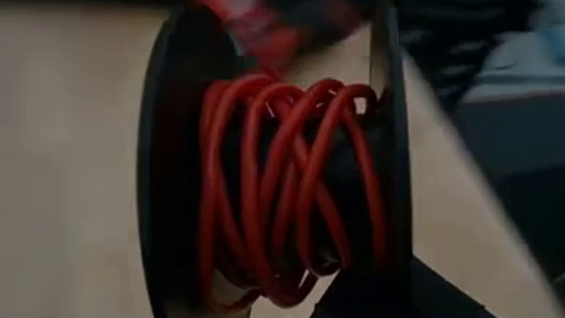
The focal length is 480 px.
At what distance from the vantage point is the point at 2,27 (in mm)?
478

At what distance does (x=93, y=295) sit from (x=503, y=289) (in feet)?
1.06

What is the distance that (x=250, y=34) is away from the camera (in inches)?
18.50

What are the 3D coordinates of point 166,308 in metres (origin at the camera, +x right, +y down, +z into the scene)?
(-0.022, 0.029, 0.095)

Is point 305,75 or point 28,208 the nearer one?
point 28,208

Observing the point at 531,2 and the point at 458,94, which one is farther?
the point at 458,94

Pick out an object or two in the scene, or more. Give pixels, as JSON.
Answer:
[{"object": "black spool", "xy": [171, 180]}]

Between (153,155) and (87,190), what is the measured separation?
1.009 ft

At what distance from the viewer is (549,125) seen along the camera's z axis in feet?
6.26

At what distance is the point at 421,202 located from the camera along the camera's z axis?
0.44m

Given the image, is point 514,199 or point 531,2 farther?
point 531,2

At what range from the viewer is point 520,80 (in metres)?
2.11

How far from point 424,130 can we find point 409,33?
18.2cm

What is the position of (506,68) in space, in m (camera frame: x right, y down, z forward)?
(1.063, -0.431, 2.158)

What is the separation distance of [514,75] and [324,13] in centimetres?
191.0

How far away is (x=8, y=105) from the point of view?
0.42 meters

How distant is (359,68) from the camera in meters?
0.56

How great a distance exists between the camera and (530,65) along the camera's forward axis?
2239 mm
